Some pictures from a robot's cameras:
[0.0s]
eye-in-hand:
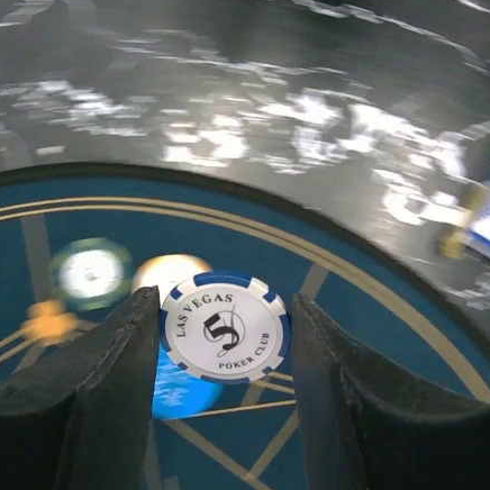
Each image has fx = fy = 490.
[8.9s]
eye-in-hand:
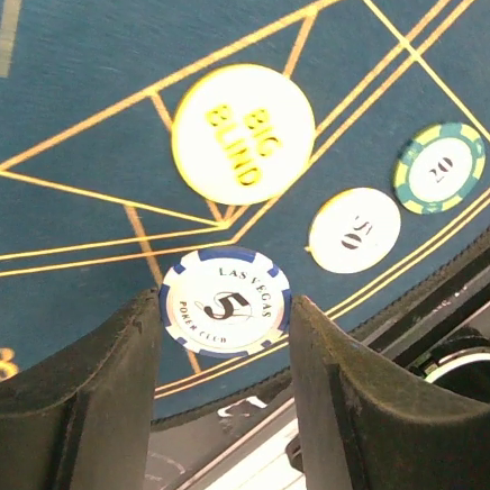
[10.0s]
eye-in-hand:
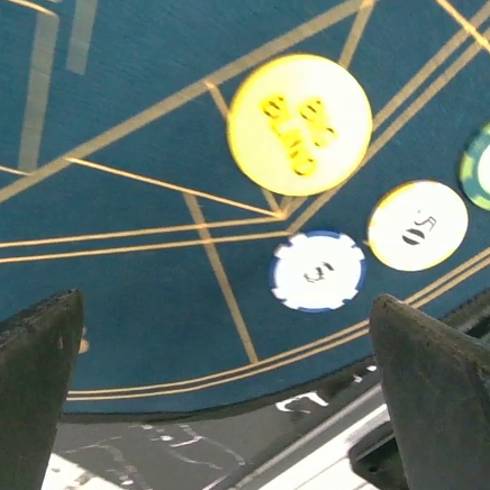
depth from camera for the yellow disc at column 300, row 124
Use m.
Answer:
0.174 meters
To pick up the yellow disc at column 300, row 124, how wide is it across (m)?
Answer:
0.052 meters
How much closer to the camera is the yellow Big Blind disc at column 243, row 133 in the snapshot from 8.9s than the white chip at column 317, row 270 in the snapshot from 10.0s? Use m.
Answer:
0.037 meters
